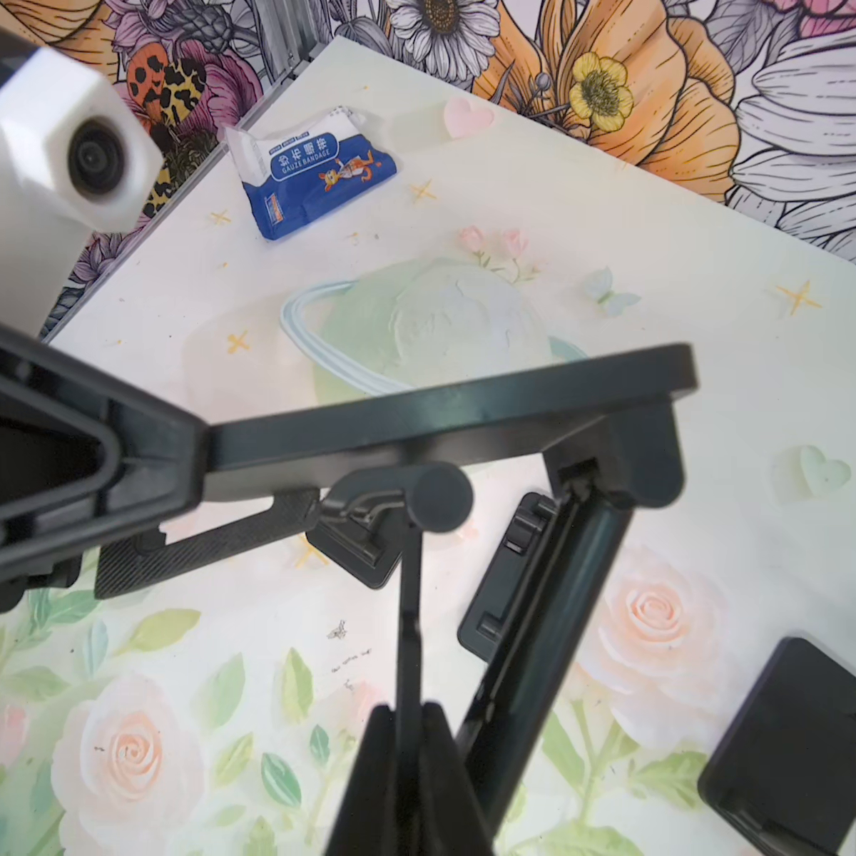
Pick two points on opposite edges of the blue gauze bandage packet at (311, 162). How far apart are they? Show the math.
True size ~ 12.2 cm
Edge pixels: (243, 188), (369, 141)
Size in the image = sqrt((369 - 243)**2 + (188 - 141)**2) = 134 px
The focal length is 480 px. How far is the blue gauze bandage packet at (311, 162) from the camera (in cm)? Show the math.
Distance = focal length * true size / size in the image = 480 * 12.2 / 134 = 43.7 cm
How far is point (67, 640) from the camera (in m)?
0.35
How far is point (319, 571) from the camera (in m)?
0.35
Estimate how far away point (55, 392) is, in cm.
8.0
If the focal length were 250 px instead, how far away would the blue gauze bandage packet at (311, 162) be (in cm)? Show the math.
Distance = focal length * true size / size in the image = 250 * 12.2 / 134 = 22.8 cm
